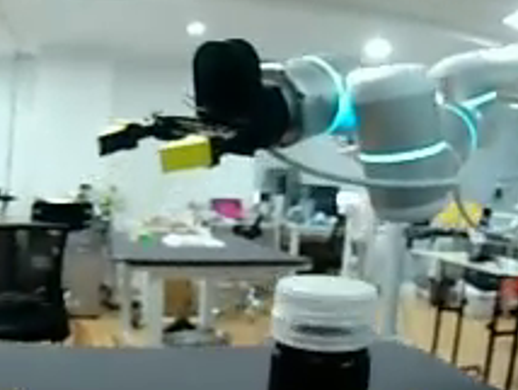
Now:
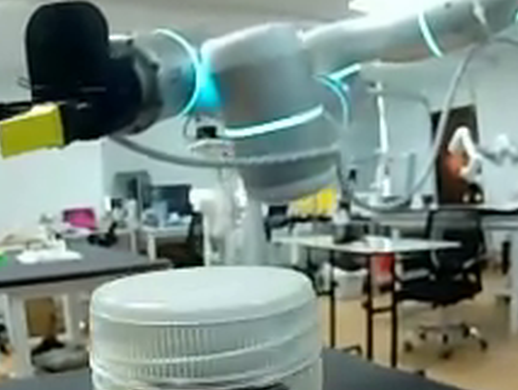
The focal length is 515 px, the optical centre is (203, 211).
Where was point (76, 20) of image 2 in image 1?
[233, 55]
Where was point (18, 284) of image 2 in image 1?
[160, 264]
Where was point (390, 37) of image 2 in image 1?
out of view
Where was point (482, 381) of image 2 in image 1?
out of view
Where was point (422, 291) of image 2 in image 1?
out of view
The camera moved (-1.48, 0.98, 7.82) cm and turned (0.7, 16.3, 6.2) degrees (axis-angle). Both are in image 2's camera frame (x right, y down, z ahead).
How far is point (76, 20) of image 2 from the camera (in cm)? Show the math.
In image 1: (233, 55)
Lens distortion: too large to triangulate
Depth ≈ 36.6 cm
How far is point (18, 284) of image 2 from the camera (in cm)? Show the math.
In image 1: (160, 264)
Lens distortion: too large to triangulate
Depth ≈ 159.2 cm
